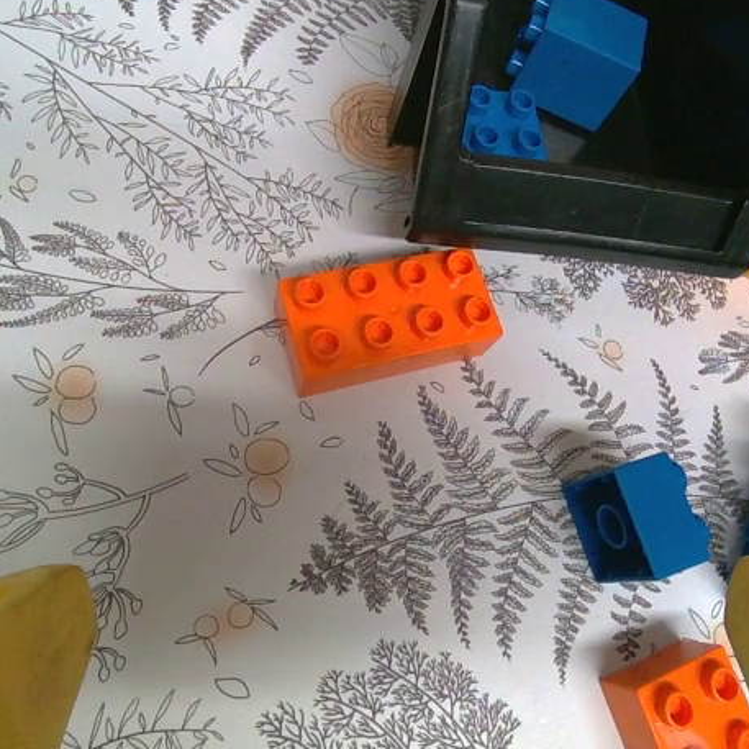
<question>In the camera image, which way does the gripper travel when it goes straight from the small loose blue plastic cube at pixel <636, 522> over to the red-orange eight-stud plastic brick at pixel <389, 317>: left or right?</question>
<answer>Left.</answer>
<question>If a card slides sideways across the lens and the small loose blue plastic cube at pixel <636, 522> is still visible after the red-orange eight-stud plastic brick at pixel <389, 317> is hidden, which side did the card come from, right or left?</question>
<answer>Left.</answer>
